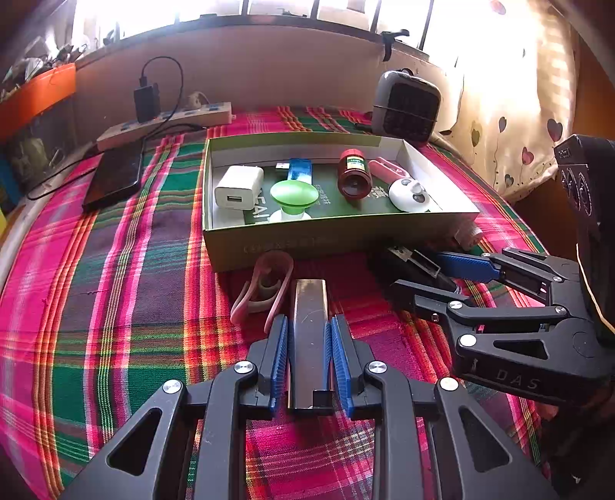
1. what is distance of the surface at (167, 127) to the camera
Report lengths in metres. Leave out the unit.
0.293
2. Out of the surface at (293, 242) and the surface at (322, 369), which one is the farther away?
surface at (293, 242)
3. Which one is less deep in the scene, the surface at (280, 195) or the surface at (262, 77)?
surface at (280, 195)
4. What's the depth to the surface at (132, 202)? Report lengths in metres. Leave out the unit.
0.180
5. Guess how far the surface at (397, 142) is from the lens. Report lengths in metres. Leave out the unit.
0.269
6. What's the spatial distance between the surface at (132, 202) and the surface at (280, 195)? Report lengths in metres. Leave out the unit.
0.157
